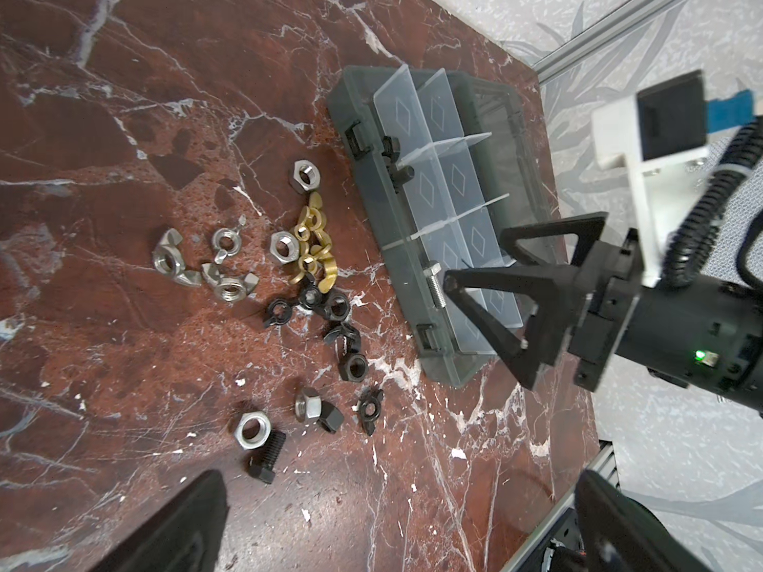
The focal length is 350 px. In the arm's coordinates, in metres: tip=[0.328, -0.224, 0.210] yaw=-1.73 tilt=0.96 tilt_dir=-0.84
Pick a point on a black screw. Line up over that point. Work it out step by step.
Black screw: pixel (260, 470)
Where the gripper would land: (208, 426)
Error right in the image ≈ 0.032 m
Error up in the image ≈ -0.028 m
Image right, in the arm's axes = (cos(yaw), sin(yaw)) = (cos(-1.73), sin(-1.73)) = (-0.159, -0.987)
Image up, in the arm's axes = (-sin(yaw), cos(yaw)) = (0.987, -0.159)
Move = error right · image right + error up · image up = 0.032 · (-0.159, -0.987) + (-0.028) · (0.987, -0.159) = (-0.033, -0.027) m
Goal = tip + move = (0.328, -0.224) + (-0.033, -0.027) = (0.295, -0.251) m
Length of the move = √((-0.033)² + (-0.027)²) = 0.043 m
Lined up before the move (within 0.02 m)? 0.043 ≥ 0.02, so no
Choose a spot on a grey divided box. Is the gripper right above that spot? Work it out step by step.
Grey divided box: pixel (452, 115)
Where the gripper would land: (208, 426)
Error right in the image ≈ 0.196 m
Error up in the image ≈ 0.297 m
Image right, in the arm's axes = (cos(yaw), sin(yaw)) = (cos(-1.73), sin(-1.73)) = (-0.159, -0.987)
Image up, in the arm's axes = (-sin(yaw), cos(yaw)) = (0.987, -0.159)
Move = error right · image right + error up · image up = 0.196 · (-0.159, -0.987) + 0.297 · (0.987, -0.159) = (0.262, -0.241) m
Goal = tip + move = (0.328, -0.224) + (0.262, -0.241) = (0.590, -0.465) m
Length of the move = √(0.262² + (-0.241)²) = 0.356 m
Lined up (within 0.02 m)? 0.356 ≥ 0.02, so no
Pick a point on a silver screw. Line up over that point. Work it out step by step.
Silver screw: pixel (431, 272)
Where the gripper would land: (208, 426)
Error right in the image ≈ 0.192 m
Error up in the image ≈ 0.133 m
Image right, in the arm's axes = (cos(yaw), sin(yaw)) = (cos(-1.73), sin(-1.73)) = (-0.159, -0.987)
Image up, in the arm's axes = (-sin(yaw), cos(yaw)) = (0.987, -0.159)
Move = error right · image right + error up · image up = 0.192 · (-0.159, -0.987) + 0.133 · (0.987, -0.159) = (0.101, -0.211) m
Goal = tip + move = (0.328, -0.224) + (0.101, -0.211) = (0.429, -0.435) m
Length of the move = √(0.101² + (-0.211)²) = 0.234 m
Lined up before the move (within 0.02 m)? 0.234 ≥ 0.02, so no
